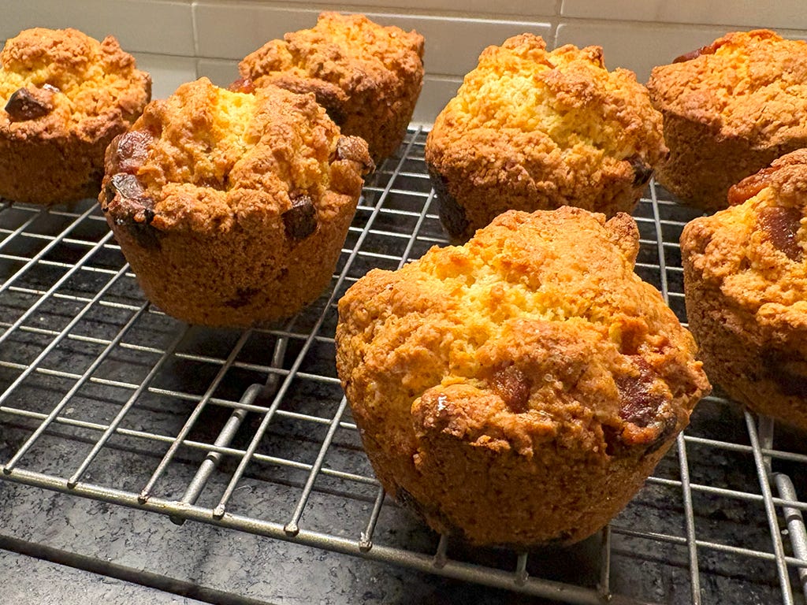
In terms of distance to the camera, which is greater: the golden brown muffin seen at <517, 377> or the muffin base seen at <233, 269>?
The muffin base.
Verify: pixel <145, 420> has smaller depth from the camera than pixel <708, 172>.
Yes.
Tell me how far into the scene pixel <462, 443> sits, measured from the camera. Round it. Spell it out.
Nine inches.
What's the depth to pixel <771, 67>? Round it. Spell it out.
Thirteen inches.
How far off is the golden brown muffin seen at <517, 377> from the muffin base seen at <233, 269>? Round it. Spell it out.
Four inches.
